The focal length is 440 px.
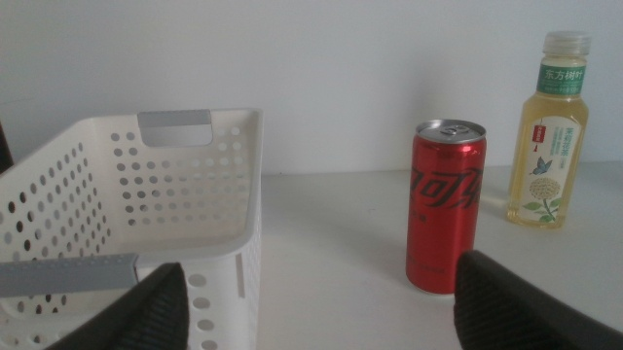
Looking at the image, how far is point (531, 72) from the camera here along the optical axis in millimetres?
595

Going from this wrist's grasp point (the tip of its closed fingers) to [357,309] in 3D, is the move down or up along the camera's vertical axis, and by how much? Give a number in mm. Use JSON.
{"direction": "down", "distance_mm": 85}

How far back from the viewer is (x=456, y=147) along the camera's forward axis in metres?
0.319

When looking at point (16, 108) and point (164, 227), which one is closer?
point (164, 227)

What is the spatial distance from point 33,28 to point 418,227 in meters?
0.513

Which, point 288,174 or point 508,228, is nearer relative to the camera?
point 508,228

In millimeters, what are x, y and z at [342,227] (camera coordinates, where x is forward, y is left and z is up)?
(512, -30, -58)

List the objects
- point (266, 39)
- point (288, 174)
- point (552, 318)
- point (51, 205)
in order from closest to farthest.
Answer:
point (552, 318)
point (51, 205)
point (266, 39)
point (288, 174)

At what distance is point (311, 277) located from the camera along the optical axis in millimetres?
424

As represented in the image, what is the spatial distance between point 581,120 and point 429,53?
0.213 metres

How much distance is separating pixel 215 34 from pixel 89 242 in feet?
0.952

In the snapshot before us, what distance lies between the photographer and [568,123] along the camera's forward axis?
433mm

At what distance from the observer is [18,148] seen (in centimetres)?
61.1

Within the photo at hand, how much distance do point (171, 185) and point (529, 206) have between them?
38.8 cm

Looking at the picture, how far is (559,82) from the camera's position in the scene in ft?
1.407

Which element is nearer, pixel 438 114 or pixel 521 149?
pixel 521 149

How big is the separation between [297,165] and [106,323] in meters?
0.564

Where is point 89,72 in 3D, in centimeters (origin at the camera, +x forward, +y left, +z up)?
(56.7, 29.1, 13.5)

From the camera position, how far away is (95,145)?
44.4cm

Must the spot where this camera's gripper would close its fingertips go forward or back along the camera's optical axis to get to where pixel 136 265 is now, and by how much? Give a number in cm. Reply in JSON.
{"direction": "forward", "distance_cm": 10.8}

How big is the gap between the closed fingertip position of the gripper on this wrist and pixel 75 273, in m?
0.170

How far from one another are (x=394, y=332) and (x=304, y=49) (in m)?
0.369

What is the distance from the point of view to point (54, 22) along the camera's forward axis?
1.758 ft

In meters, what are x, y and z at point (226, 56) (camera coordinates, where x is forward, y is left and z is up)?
(0.567, 0.116, 0.155)

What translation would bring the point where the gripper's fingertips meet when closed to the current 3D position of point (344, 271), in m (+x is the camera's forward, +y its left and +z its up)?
(0.313, -0.024, -0.064)

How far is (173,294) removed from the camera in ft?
0.344

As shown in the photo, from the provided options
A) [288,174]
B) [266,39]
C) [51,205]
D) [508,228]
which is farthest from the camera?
[288,174]
